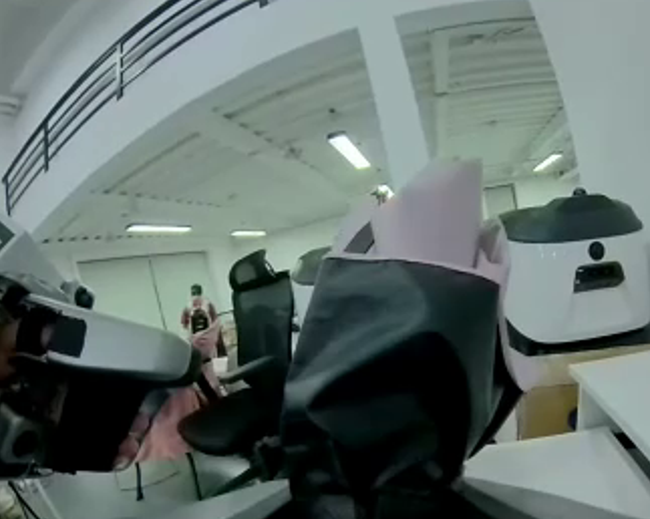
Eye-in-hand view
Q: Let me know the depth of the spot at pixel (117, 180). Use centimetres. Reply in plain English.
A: The range from the camera to the spot at pixel (117, 180) is 307.8 centimetres.
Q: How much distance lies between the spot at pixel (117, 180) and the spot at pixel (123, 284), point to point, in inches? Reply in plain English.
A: As the crow flies, the spot at pixel (117, 180) to the spot at pixel (123, 284) is 93.7 inches.
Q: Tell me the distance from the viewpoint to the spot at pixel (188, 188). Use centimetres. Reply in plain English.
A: In this image, the depth of the spot at pixel (188, 188) is roughly 384.9 centimetres.
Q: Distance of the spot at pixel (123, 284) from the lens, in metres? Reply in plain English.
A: Measured from the camera, the spot at pixel (123, 284) is 4.770 metres away.
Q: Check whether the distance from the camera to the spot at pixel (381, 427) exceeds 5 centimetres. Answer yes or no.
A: yes
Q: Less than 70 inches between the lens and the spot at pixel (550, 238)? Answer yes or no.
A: yes
